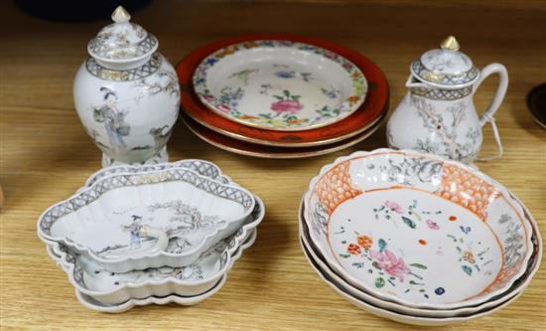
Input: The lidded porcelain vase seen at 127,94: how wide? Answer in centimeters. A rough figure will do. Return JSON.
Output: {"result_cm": 9}
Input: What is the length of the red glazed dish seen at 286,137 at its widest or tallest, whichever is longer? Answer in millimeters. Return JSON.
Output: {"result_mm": 206}
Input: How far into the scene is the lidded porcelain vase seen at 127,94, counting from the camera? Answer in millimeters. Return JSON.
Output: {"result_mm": 916}
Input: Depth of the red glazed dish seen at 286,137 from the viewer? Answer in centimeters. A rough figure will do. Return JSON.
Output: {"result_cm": 98}
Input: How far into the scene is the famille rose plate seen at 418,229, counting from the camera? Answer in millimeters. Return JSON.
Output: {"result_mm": 937}
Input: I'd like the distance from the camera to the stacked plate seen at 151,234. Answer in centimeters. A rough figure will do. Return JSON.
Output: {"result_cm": 89}
